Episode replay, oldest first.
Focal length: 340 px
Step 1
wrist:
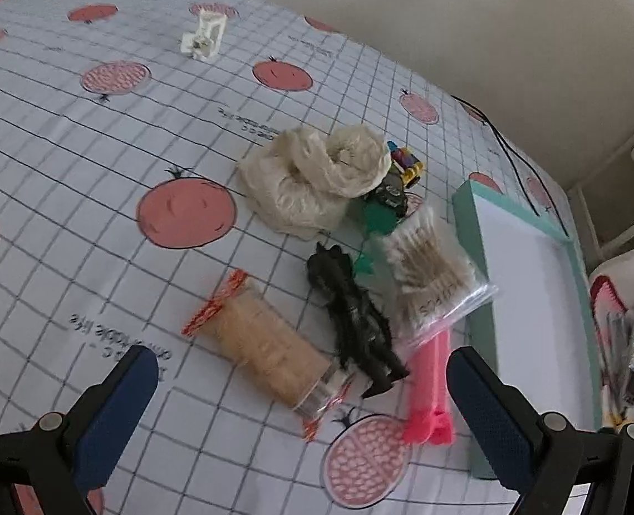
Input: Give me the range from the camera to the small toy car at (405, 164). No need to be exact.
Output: 30 centimetres
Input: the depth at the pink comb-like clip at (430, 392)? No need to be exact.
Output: 21 centimetres
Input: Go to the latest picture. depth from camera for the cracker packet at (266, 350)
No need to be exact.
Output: 18 centimetres
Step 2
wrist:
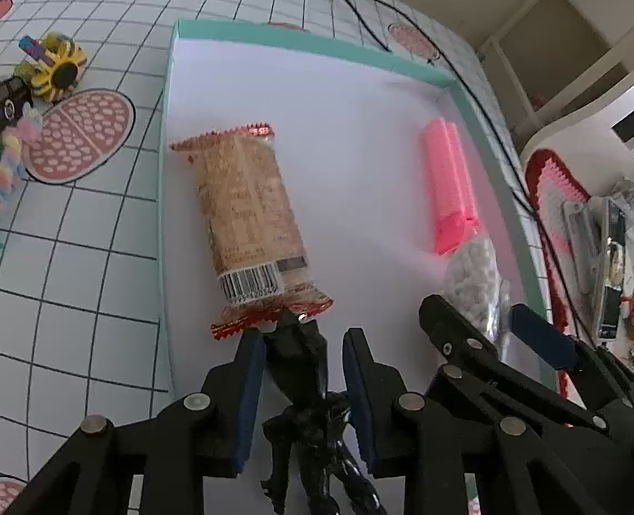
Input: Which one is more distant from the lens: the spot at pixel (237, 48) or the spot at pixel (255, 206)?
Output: The spot at pixel (237, 48)
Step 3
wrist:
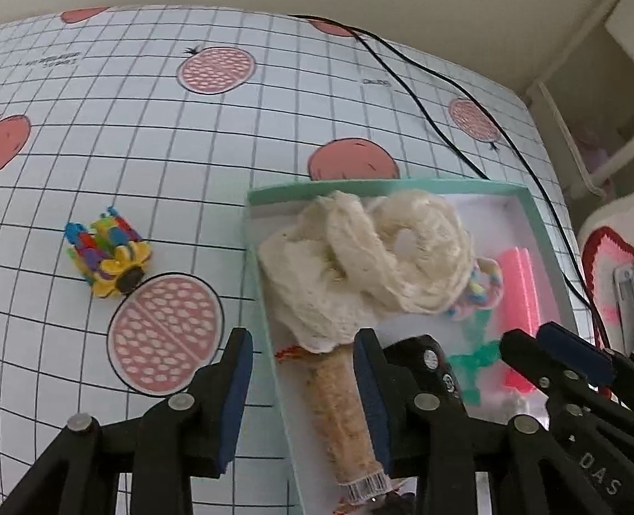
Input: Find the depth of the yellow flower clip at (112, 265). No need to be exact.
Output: 14 centimetres
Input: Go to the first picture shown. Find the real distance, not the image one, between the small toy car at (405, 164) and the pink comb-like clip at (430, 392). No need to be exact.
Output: 20 centimetres
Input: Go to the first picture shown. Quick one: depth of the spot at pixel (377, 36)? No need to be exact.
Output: 53 centimetres
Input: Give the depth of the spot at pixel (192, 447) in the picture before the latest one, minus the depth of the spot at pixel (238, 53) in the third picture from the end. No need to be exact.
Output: -28 centimetres
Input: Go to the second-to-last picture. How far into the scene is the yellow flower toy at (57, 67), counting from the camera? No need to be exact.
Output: 12 centimetres
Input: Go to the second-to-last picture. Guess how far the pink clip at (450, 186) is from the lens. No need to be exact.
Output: 21 centimetres
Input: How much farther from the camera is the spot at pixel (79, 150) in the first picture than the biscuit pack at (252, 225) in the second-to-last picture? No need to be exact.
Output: 8 centimetres
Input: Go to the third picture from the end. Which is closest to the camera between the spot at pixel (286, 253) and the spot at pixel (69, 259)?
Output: The spot at pixel (69, 259)
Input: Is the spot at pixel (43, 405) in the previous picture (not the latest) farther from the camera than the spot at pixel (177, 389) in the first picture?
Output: No
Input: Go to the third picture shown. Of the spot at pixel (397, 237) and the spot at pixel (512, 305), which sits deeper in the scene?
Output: The spot at pixel (512, 305)
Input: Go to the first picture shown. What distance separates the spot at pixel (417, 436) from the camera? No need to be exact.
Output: 20 centimetres
